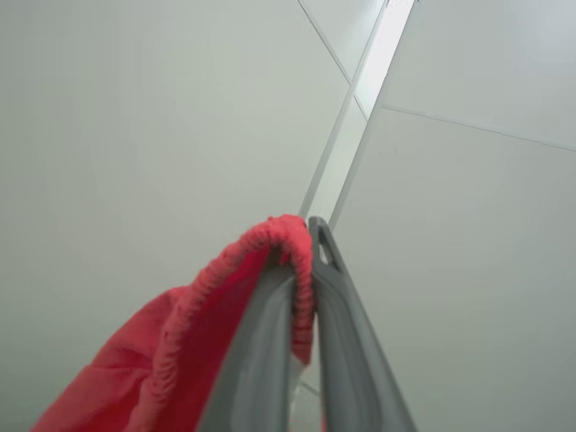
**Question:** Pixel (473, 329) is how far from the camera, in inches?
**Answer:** I'd estimate 25.0 in.

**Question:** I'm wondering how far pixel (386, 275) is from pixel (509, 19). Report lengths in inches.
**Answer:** approx 28.1 in

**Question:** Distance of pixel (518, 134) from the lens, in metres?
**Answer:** Close to 0.637 m.

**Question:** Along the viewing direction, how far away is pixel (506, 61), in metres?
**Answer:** Maybe 0.657 m.

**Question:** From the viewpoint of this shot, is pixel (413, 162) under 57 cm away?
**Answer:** no

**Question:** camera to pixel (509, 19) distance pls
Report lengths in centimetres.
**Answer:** It's roughly 66.0 cm from the lens.

